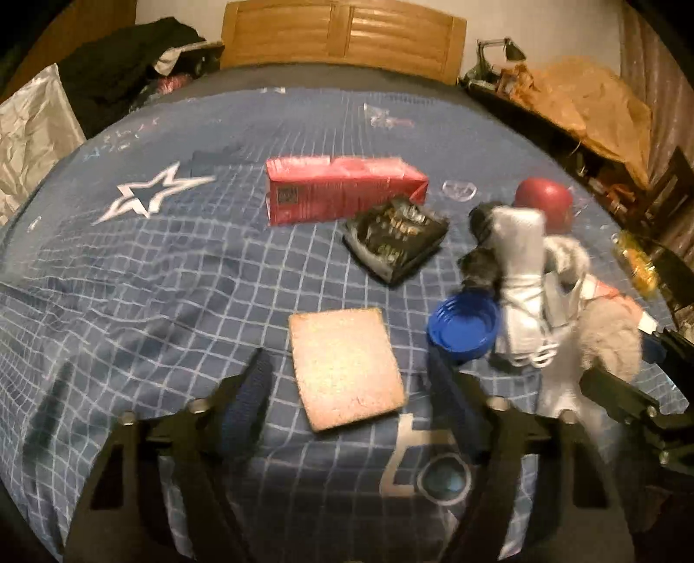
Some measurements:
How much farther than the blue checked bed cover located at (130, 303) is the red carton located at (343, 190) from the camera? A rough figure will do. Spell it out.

sixty millimetres

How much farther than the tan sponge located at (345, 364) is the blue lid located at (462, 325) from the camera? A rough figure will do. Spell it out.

thirty-seven millimetres

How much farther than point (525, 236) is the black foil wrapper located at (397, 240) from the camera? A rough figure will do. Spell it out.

fifty-one millimetres

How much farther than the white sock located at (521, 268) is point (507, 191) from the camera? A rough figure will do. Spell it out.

one hundred seventy-four millimetres

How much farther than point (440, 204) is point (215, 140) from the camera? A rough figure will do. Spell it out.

sixty millimetres

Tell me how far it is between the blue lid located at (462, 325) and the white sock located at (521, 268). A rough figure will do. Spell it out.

forty-three millimetres

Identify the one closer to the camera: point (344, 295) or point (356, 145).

point (344, 295)

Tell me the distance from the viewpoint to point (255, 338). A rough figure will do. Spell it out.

one hundred twenty-three millimetres

